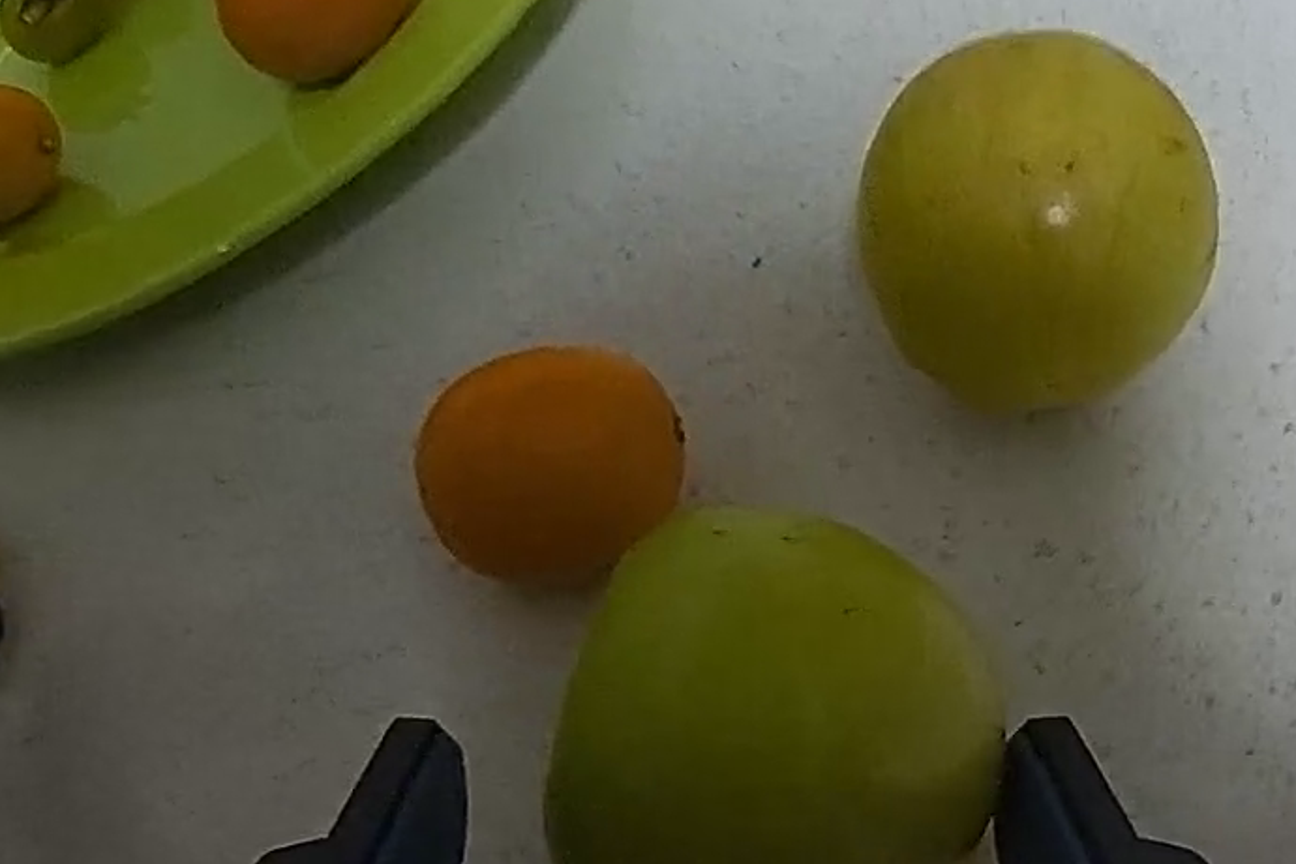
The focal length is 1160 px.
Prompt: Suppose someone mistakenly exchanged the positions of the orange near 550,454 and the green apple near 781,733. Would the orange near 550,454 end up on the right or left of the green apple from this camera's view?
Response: right

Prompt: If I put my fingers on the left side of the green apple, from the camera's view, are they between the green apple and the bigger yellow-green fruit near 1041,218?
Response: no

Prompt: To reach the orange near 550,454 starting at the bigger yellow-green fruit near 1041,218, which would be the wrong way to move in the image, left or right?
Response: right

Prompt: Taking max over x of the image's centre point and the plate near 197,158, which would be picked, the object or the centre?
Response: the centre

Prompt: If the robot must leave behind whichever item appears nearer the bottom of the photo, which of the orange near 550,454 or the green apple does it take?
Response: the orange

